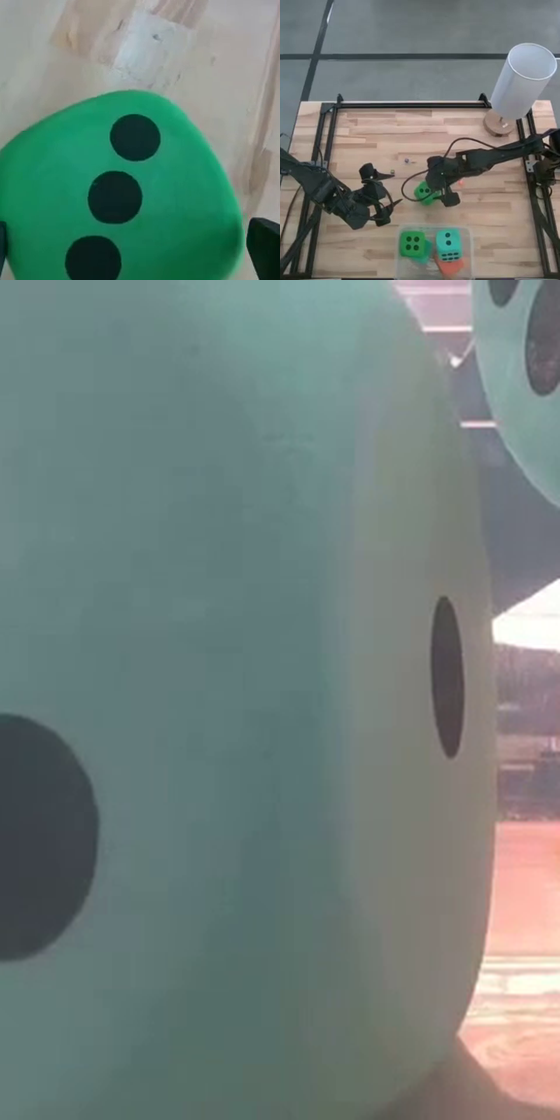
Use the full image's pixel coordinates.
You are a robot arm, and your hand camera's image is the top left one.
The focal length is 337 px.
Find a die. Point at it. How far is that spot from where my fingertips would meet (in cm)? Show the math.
Where the fingertips would meet: pixel (135, 239), depth ≈ 10.9 cm
Die: pixel (115, 214), depth ≈ 10.7 cm
Ahead = object depth - fingertip depth = 10.7 - 10.9 = -0.2 cm
Right of the fingertips ≈ -0.7 cm
Down from the fingertips ≈ -0.8 cm
Straight-line distance = sqrt(ahead^2 + right^2 + down^2) = sqrt((-0.2)^2 + (-0.7)^2 + (-0.8)^2) = 1.1 cm
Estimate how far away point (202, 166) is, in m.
0.111
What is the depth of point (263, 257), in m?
0.099
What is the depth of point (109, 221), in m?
0.106
